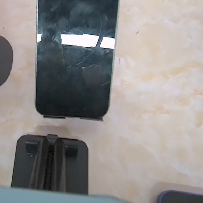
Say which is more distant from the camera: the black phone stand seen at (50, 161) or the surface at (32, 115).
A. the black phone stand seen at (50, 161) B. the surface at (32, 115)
B
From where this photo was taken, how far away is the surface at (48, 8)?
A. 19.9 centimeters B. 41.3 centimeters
A
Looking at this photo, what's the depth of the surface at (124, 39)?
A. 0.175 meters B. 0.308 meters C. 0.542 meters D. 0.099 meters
B
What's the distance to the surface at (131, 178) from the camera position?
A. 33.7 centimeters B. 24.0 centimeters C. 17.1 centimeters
B
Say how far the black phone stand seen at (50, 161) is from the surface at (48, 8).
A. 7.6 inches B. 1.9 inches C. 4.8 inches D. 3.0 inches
C
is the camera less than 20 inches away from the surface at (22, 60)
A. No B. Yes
B
